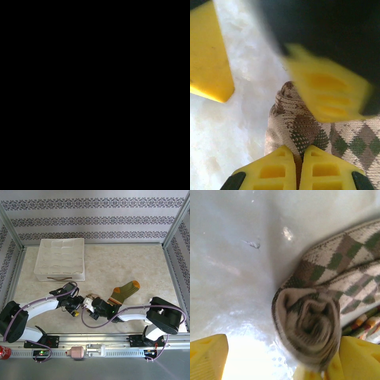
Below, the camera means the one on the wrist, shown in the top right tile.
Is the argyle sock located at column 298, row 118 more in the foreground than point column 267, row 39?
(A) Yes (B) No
A
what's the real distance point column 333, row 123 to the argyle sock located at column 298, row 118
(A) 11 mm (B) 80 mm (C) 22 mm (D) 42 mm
D
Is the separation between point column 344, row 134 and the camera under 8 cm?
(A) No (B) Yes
A
